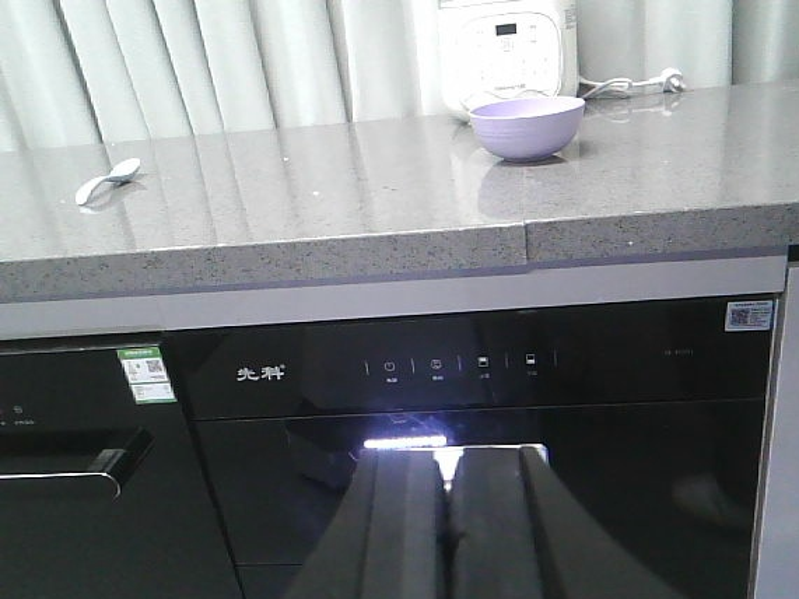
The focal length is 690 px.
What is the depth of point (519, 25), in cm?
96.1
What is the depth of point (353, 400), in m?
0.720
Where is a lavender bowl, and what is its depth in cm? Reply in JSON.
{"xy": [521, 129], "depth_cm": 75.8}
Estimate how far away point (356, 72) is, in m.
1.187
